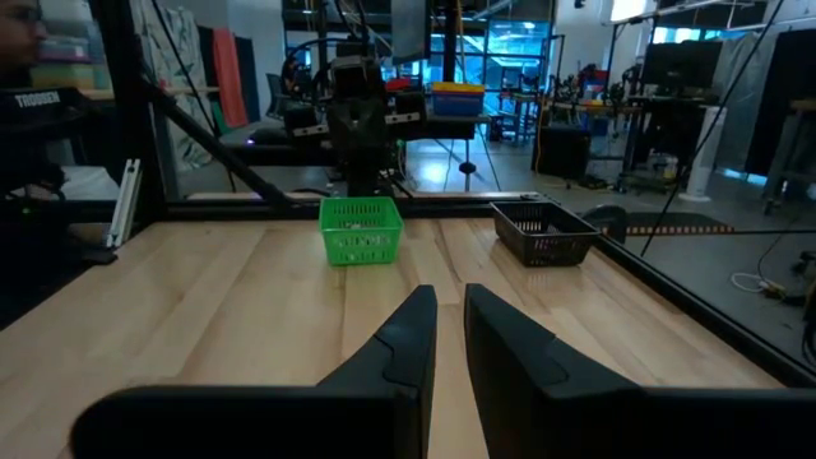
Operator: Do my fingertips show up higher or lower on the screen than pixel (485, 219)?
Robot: lower
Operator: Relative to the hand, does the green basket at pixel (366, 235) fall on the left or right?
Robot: left
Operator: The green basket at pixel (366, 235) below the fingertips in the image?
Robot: no
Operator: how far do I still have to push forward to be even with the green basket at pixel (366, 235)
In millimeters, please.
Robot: 417
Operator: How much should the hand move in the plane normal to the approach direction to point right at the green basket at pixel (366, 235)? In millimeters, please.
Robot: 72 left / 143 down
